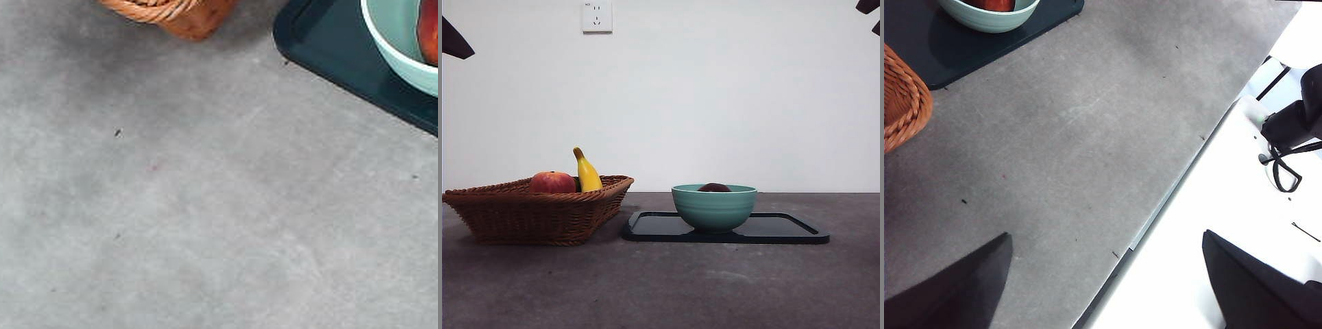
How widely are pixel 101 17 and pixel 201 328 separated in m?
0.26

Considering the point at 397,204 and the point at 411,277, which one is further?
the point at 397,204

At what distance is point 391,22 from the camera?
0.36m

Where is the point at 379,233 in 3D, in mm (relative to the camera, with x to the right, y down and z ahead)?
(87, 37, 331)

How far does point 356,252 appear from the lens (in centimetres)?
33.0

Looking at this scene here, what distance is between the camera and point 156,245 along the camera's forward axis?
0.37m

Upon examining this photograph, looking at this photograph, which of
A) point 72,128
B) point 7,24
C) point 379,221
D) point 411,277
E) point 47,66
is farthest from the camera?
point 7,24

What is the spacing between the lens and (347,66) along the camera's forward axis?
38.9 cm

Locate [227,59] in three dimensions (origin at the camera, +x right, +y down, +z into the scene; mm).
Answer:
(6, -70, 425)

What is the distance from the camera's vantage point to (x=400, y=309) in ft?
1.01

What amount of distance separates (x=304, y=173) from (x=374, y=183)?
0.134 ft

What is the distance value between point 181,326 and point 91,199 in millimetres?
111

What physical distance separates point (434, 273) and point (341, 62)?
0.15 m

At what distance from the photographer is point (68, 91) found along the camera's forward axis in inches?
17.98

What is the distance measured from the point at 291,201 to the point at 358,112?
0.229 ft

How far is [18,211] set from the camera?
41.7 cm

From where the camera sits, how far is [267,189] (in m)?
0.37

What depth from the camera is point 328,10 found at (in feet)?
1.37

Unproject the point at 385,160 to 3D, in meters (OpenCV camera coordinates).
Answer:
(0.095, -0.002, 0.352)

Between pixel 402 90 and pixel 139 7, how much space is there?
0.537 feet

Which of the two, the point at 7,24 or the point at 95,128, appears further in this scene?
the point at 7,24

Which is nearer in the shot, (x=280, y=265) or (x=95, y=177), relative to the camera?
(x=280, y=265)

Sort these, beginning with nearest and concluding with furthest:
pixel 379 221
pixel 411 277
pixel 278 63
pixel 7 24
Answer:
1. pixel 411 277
2. pixel 379 221
3. pixel 278 63
4. pixel 7 24
